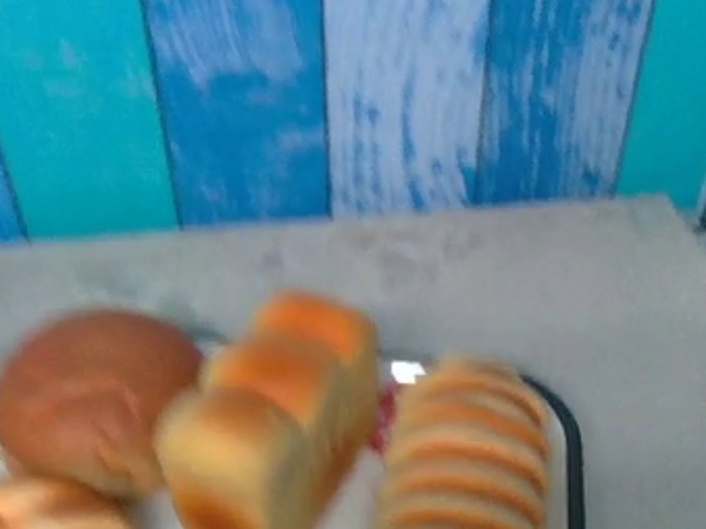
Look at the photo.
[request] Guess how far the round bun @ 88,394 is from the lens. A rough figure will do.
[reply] Close to 33cm.
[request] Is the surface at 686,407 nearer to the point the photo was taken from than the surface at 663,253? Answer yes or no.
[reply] Yes.
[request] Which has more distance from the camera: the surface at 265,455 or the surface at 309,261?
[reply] The farther one is the surface at 309,261.
